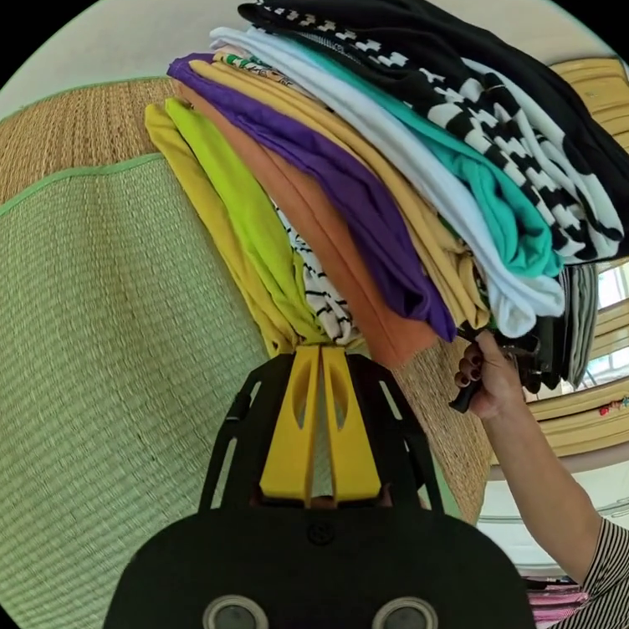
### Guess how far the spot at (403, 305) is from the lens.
12.6 cm.

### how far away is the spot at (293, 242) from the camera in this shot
20.0 cm.

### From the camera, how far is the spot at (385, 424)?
7.5 cm.

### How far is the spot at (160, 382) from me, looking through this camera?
13.3 cm.

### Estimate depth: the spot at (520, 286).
9.2 cm.

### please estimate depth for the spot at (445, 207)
10.9 cm.

